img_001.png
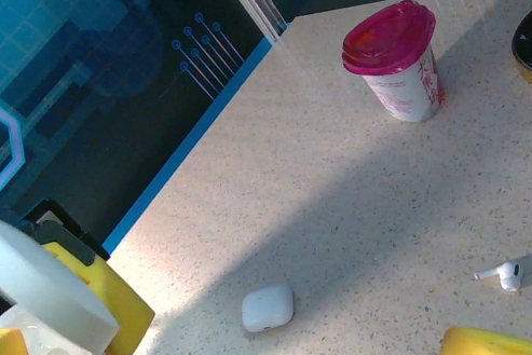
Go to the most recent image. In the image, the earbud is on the right.
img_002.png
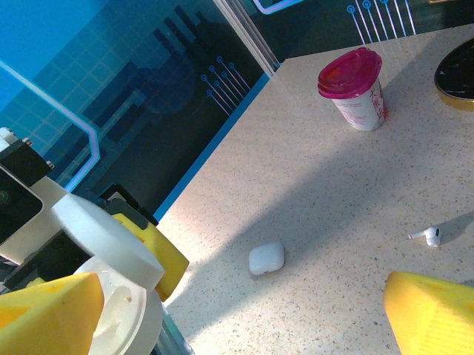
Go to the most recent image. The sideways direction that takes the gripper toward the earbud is right.
